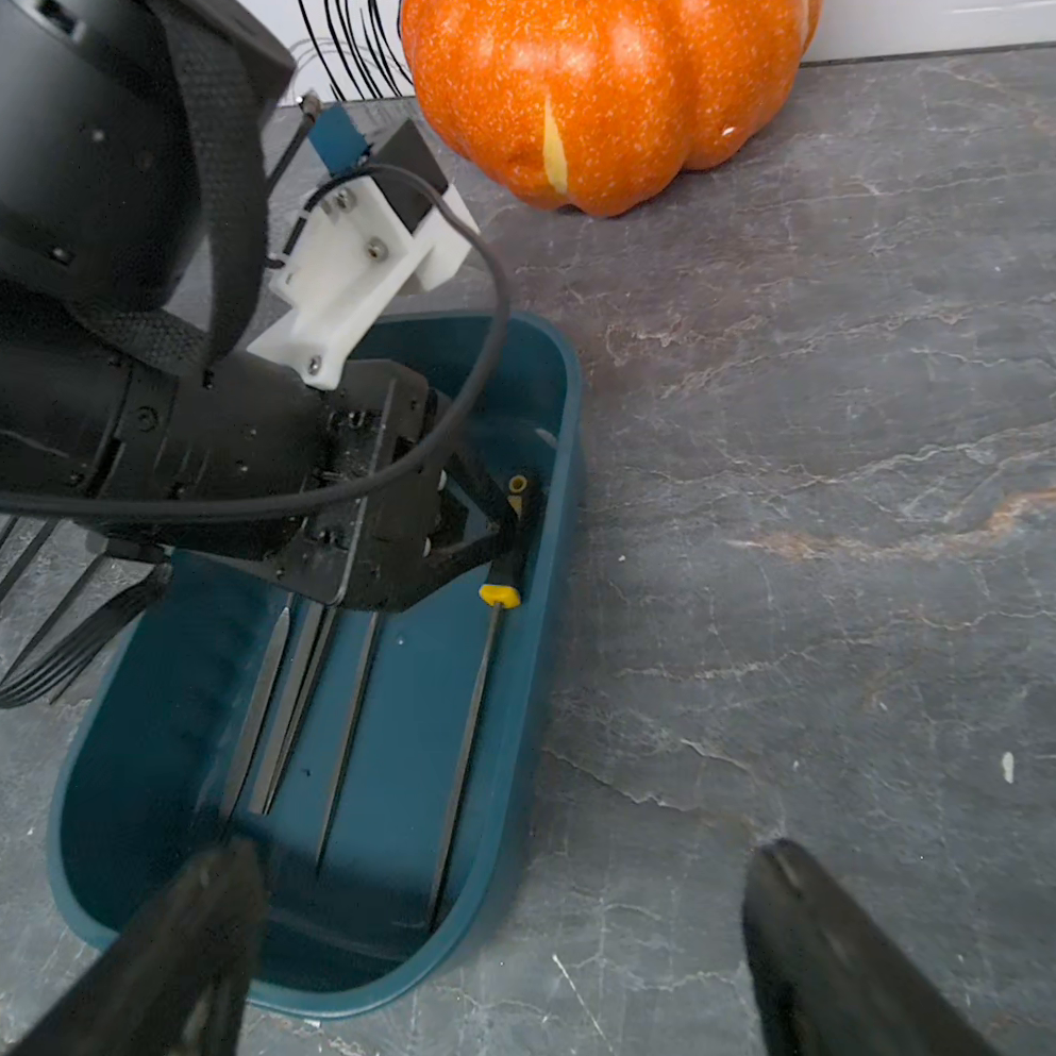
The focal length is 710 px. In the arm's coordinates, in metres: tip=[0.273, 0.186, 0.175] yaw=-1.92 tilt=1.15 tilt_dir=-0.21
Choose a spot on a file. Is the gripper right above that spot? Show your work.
File: pixel (479, 719)
Spot straight below the gripper: (671, 991)
Offset right in the image: about -0.062 m
Offset up in the image: about 0.084 m
Image right, in the arm's axes = (cos(yaw), sin(yaw)) = (cos(-1.92), sin(-1.92)) = (-0.342, -0.940)
Image up, in the arm's axes = (-sin(yaw), cos(yaw)) = (0.940, -0.342)
Move = offset right * image right + offset up * image up = -0.062 * (-0.342, -0.940) + 0.084 * (0.940, -0.342) = (0.100, 0.030) m
New position = tip + move = (0.273, 0.186) + (0.100, 0.030) = (0.373, 0.216) m
Length of the move = sqrt(0.100^2 + 0.030^2) = 0.104 m
Lined up (within 0.02 m)? 0.104 >= 0.02, so no
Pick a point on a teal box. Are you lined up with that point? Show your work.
Teal box: pixel (90, 831)
Spot straight below the gripper: (671, 991)
Offset right in the image: about -0.186 m
Offset up in the image: about 0.042 m
Image right, in the arm's axes = (cos(yaw), sin(yaw)) = (cos(-1.92), sin(-1.92)) = (-0.342, -0.940)
Image up, in the arm's axes = (-sin(yaw), cos(yaw)) = (0.940, -0.342)
Move = offset right * image right + offset up * image up = -0.186 * (-0.342, -0.940) + 0.042 * (0.940, -0.342) = (0.103, 0.160) m
New position = tip + move = (0.273, 0.186) + (0.103, 0.160) = (0.376, 0.346) m
Length of the move = sqrt(0.103^2 + 0.160^2) = 0.190 m
Lined up (within 0.02 m)? 0.190 >= 0.02, so no
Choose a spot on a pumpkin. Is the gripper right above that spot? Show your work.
Pumpkin: pixel (603, 22)
Spot straight below the gripper: (671, 991)
Offset right in the image: about 0.033 m, after correcting for the viewing angle (in raw pixels, the point is left of the landing spot)
Offset up in the image: about 0.338 m
Image right, in the arm's axes = (cos(yaw), sin(yaw)) = (cos(-1.92), sin(-1.92)) = (-0.342, -0.940)
Image up, in the arm's axes = (-sin(yaw), cos(yaw)) = (0.940, -0.342)
Move = offset right * image right + offset up * image up = 0.033 * (-0.342, -0.940) + 0.338 * (0.940, -0.342) = (0.306, -0.147) m
New position = tip + move = (0.273, 0.186) + (0.306, -0.147) = (0.579, 0.039) m
Length of the move = sqrt(0.306^2 + (-0.147)^2) = 0.339 m
Lined up (within 0.02 m)? 0.339 >= 0.02, so no
